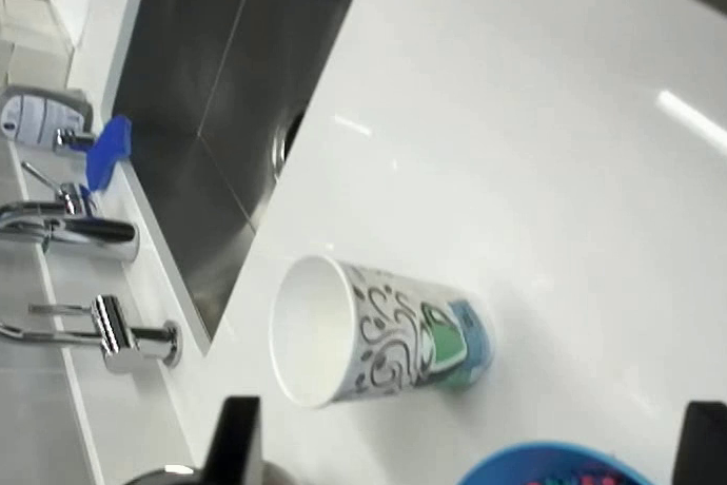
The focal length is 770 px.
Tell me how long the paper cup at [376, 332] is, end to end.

4.8 inches

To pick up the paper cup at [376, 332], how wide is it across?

2.8 inches

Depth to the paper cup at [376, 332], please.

15.8 inches

